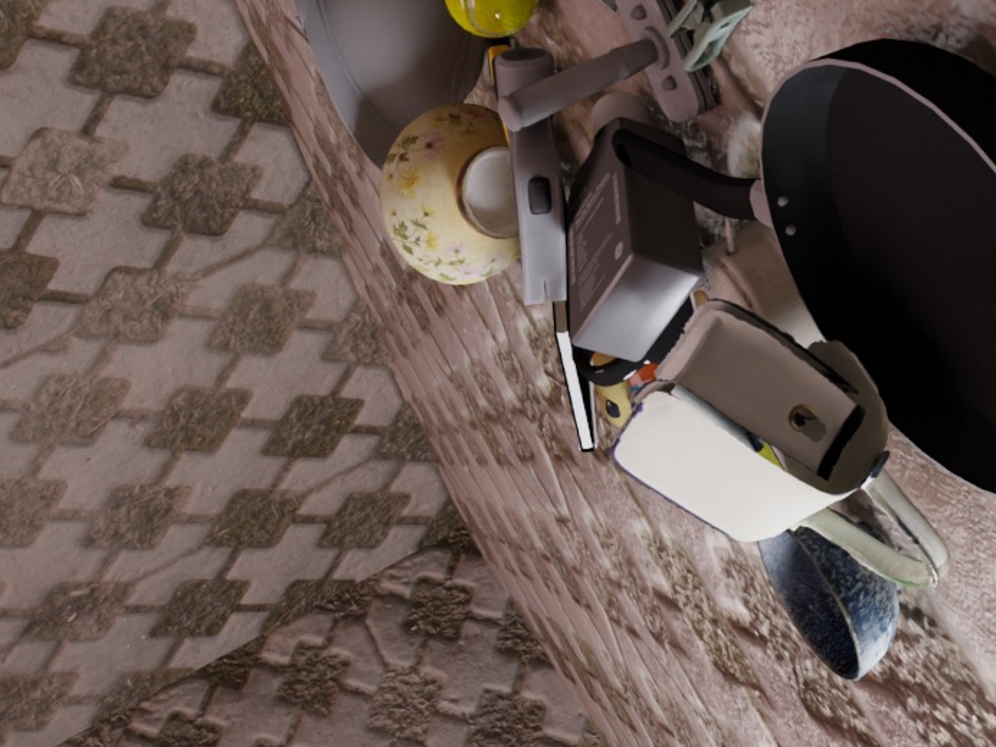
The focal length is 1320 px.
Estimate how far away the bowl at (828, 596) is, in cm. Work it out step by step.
Edges: (760, 541), (880, 661)
Real span: about 10.6 cm
Apparent span = sqrt((880 - 760)^2 + (661 - 541)^2) = 170 px
Depth = focal length * real span / apparent span = 1320 * 10.6 / 170 = 82.3 cm
